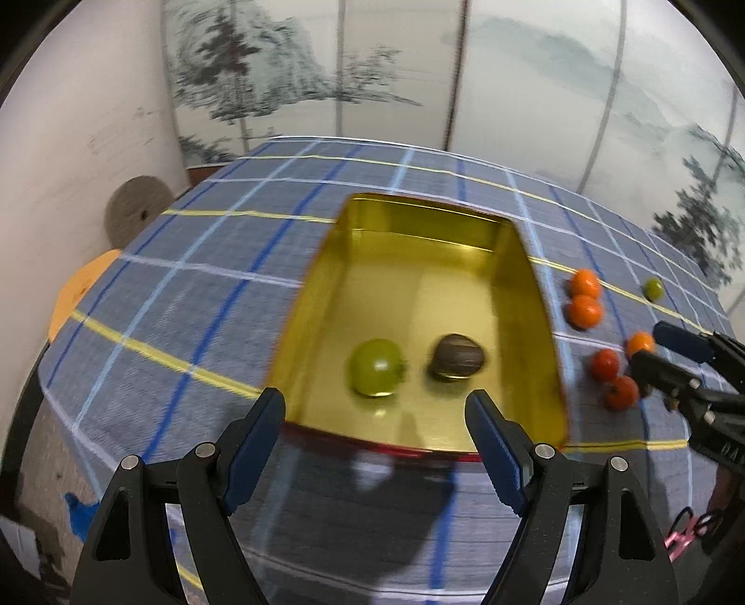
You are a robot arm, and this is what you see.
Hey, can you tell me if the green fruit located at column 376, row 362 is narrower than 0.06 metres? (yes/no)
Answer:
yes
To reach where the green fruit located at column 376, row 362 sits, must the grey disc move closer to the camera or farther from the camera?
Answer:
closer
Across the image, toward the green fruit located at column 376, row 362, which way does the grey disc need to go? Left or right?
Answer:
right
